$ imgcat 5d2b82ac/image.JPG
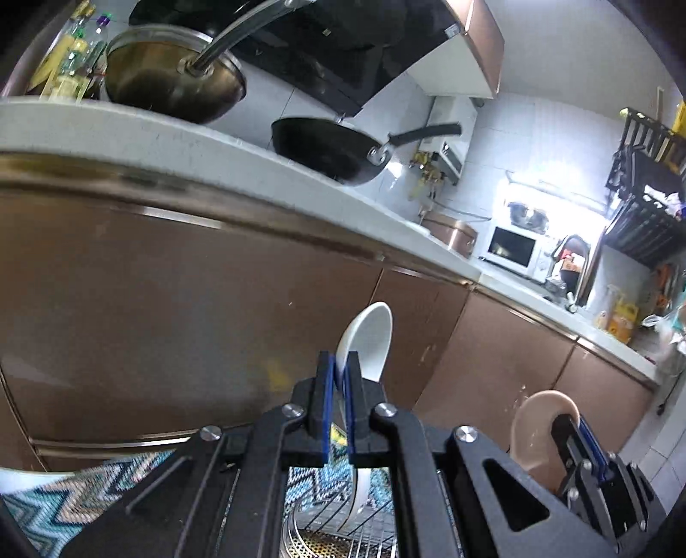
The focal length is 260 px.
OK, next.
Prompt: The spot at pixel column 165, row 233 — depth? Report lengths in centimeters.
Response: 19.5 cm.

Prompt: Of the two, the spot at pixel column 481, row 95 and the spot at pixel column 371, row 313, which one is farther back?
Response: The spot at pixel column 481, row 95.

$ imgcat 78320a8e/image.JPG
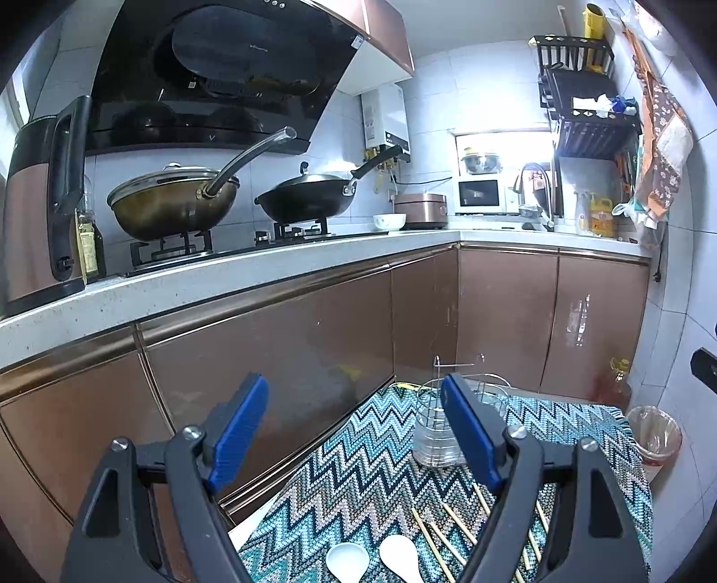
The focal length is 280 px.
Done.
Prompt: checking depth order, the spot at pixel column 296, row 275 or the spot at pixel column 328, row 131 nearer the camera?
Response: The spot at pixel column 296, row 275.

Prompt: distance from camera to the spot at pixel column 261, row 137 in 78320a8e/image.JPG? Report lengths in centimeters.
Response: 83.6 cm.

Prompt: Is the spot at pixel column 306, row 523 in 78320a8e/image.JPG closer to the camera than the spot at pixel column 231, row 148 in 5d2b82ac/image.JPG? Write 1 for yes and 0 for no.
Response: 0

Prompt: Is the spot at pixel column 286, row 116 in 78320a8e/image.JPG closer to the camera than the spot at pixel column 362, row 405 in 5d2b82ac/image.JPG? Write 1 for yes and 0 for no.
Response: 0

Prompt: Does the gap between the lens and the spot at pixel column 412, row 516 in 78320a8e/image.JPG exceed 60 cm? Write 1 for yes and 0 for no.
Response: 0

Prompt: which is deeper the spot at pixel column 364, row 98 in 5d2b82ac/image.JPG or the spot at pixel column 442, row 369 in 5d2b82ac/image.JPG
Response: The spot at pixel column 442, row 369 in 5d2b82ac/image.JPG.

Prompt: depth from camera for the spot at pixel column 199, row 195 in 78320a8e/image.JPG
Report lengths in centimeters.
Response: 43.3 cm.

